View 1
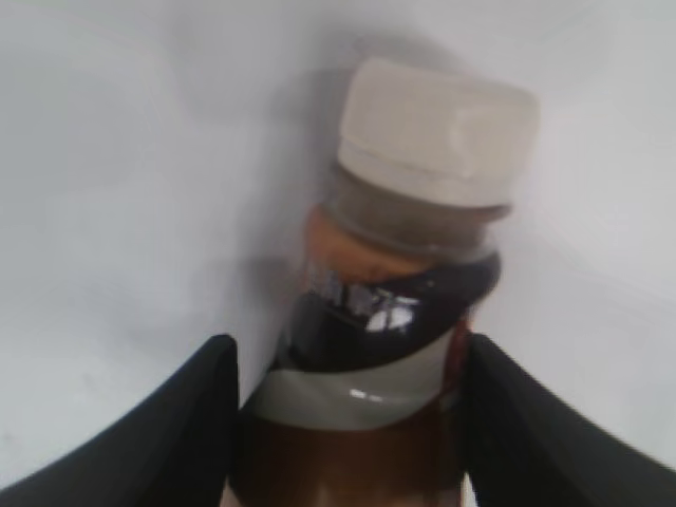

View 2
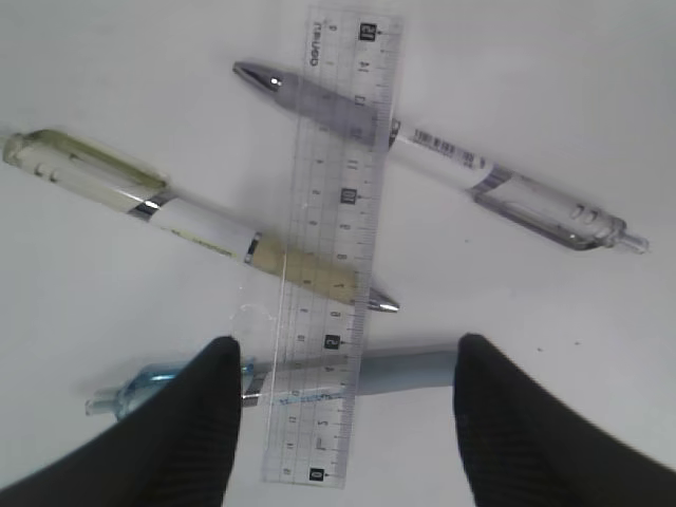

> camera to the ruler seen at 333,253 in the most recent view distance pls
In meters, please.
0.167 m
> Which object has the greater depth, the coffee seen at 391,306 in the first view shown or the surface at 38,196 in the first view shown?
the surface at 38,196 in the first view shown
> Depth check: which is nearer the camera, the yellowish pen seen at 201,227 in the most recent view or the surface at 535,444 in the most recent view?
the surface at 535,444 in the most recent view
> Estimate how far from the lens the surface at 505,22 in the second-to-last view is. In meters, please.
0.110 m
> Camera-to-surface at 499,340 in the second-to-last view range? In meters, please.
0.150 m
